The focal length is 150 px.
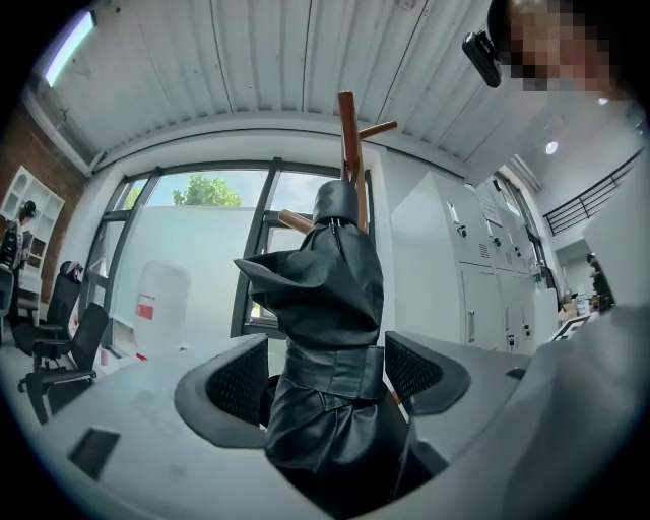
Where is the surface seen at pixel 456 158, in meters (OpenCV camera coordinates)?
(1.546, -1.213, 1.326)

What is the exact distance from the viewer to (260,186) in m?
1.30

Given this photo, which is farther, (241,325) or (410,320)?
(241,325)

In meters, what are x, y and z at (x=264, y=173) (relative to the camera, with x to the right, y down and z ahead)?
(-0.638, -0.868, 1.361)

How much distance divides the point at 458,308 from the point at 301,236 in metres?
1.11

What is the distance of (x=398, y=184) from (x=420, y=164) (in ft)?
1.82

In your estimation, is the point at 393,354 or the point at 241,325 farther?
the point at 241,325

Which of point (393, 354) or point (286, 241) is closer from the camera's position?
point (393, 354)

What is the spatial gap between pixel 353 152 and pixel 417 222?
0.67 metres

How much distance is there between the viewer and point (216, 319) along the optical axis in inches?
36.37

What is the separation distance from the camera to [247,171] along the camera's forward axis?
134.7cm

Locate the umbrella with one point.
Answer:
[330,336]

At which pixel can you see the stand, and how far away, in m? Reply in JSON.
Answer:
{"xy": [347, 123], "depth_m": 0.142}

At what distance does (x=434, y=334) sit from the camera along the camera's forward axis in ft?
1.60

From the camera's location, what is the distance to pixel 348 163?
0.526 feet

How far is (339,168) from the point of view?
1.46 meters

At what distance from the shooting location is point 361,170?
0.519ft

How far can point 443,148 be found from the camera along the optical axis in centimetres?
127.2

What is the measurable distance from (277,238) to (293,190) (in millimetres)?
513
